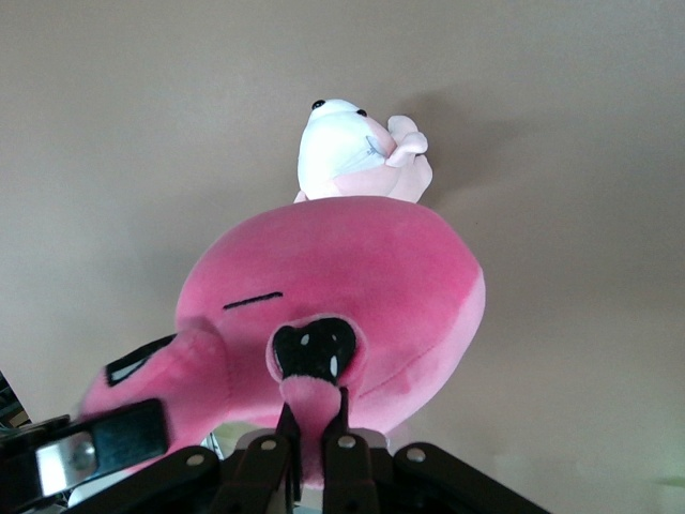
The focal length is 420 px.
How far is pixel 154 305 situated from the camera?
0.83 metres

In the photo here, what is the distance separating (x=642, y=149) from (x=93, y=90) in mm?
780

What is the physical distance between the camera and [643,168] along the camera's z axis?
1.427 ft

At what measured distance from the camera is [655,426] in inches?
21.40

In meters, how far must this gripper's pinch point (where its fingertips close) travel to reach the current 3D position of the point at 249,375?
0.04

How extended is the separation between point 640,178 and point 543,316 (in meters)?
0.20

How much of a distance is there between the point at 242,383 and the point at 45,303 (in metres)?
1.05

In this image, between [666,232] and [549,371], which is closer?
[666,232]

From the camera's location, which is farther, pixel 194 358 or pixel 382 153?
pixel 382 153

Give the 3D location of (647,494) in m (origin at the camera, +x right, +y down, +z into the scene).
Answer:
(0.431, 0.336, 0.588)

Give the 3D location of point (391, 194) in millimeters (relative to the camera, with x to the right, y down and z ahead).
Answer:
(51, -71, 460)

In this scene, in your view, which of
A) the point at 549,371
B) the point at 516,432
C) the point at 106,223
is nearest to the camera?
the point at 549,371

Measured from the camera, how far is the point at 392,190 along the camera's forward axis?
0.43 metres

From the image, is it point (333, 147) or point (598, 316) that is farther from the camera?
point (598, 316)

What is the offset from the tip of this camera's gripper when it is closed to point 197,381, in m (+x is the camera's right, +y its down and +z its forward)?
(-0.054, -0.005, 0.018)

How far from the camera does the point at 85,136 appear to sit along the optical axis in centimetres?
72.1

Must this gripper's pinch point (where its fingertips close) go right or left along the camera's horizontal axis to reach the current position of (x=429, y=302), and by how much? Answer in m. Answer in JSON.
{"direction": "right", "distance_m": 0.051}

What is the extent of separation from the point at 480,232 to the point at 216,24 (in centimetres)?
44.4

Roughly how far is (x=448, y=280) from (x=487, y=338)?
0.42 metres

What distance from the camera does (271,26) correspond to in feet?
1.71

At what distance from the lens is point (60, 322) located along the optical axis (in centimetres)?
100.4

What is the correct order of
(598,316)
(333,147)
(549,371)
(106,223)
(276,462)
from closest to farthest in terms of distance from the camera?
1. (276,462)
2. (333,147)
3. (598,316)
4. (549,371)
5. (106,223)

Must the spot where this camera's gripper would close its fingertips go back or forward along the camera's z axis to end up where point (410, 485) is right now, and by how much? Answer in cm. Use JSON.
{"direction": "back", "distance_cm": 5.9}

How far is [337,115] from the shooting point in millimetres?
391

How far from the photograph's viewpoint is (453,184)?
51.7cm

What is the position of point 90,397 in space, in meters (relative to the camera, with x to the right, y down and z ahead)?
(-0.104, 0.057, 0.167)

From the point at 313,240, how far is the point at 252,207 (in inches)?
18.27
